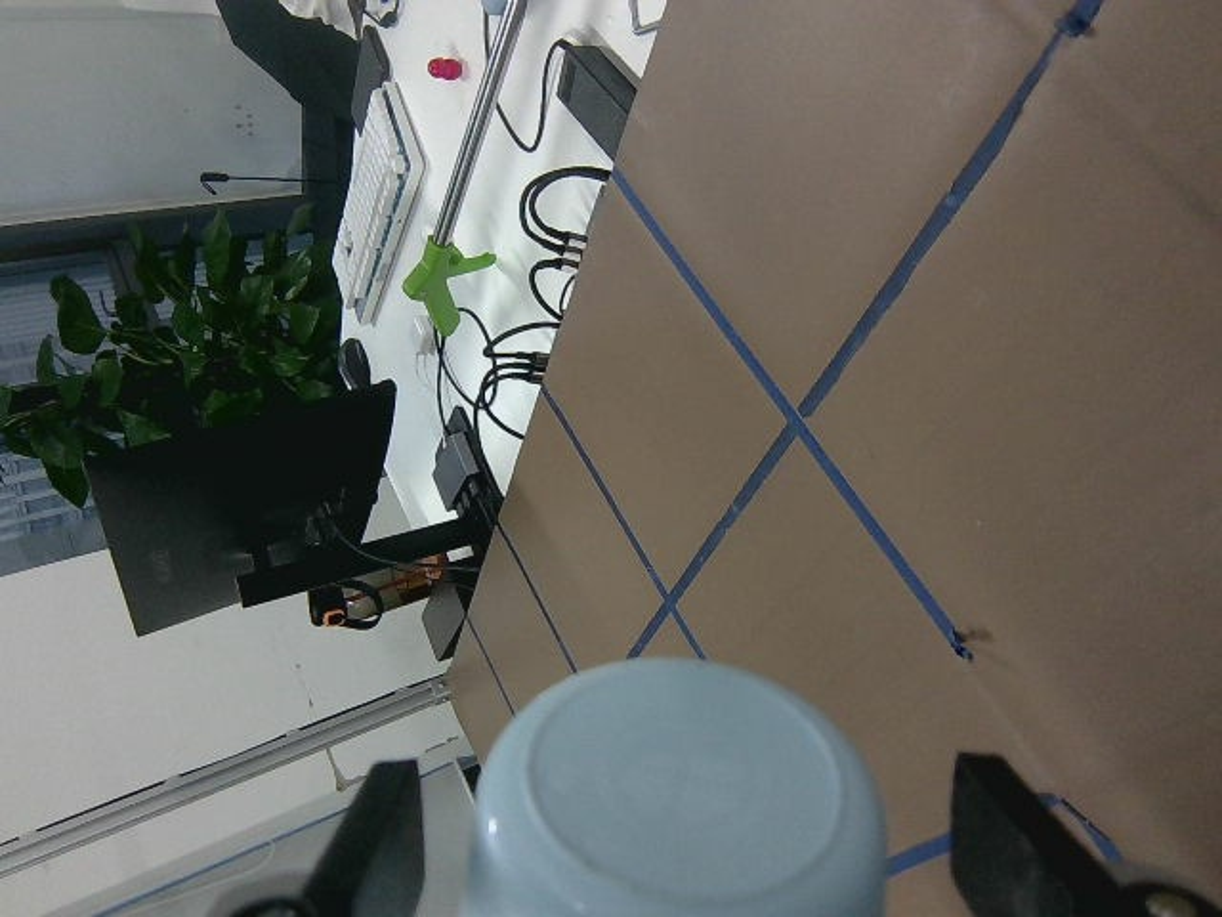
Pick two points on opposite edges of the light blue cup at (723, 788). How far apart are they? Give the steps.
True size ≈ 5.5 cm
Opposite edges: (480, 788), (873, 788)
Size in pixels = 873 − 480 = 393 px
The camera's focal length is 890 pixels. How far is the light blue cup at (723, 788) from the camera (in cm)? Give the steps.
Depth = focal length × true size ÷ size in pixels = 890 × 5.5 ÷ 393 = 12.5 cm
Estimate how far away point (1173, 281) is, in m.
0.34
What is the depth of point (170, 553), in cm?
103.8
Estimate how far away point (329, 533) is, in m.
1.19
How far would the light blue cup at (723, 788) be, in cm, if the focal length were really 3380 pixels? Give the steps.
Depth = focal length × true size ÷ size in pixels = 3380 × 5.5 ÷ 393 = 47.3 cm
